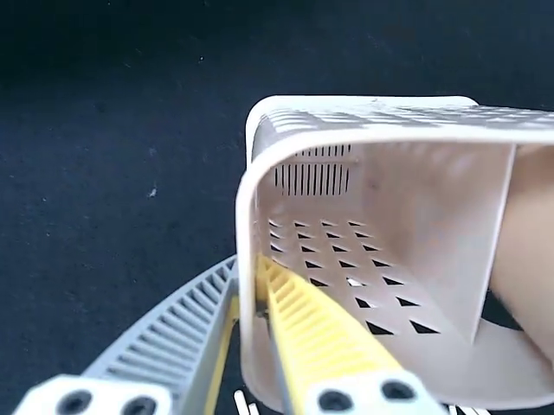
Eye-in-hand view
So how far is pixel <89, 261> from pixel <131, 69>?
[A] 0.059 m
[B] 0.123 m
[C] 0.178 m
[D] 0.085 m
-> [B]
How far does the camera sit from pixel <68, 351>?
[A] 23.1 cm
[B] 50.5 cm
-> [A]
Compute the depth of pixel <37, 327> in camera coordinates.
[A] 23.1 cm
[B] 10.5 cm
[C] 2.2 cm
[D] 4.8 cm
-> [A]
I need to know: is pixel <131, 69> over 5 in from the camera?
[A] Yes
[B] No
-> [A]
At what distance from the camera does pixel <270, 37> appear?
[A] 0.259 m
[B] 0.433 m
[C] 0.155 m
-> [A]
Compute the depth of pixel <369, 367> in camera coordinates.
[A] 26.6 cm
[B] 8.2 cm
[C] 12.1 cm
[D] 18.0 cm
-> [B]
